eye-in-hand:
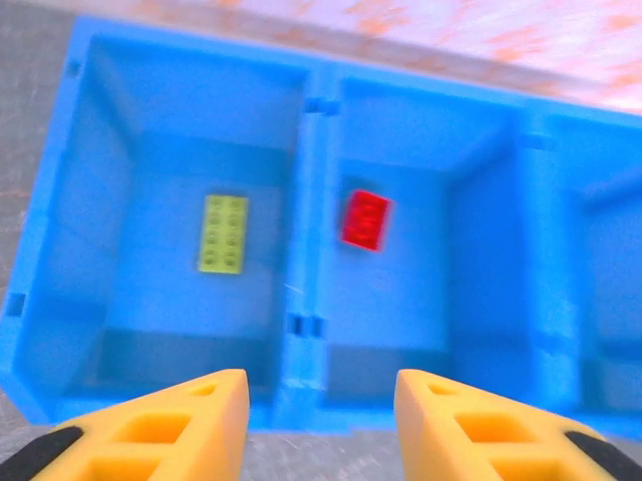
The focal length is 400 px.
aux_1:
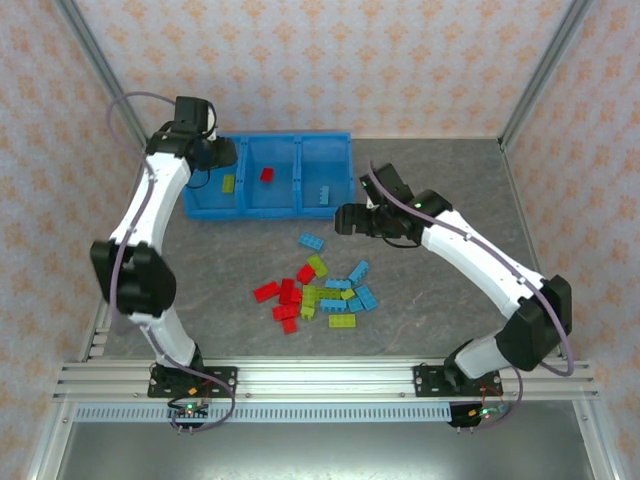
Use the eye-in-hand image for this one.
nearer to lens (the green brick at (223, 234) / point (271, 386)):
Point (271, 386)
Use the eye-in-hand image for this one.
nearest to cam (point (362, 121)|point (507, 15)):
Point (362, 121)
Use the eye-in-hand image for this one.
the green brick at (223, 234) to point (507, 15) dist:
32.2 cm
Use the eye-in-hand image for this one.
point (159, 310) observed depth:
30.4 cm
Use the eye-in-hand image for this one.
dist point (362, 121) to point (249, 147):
10.5 cm
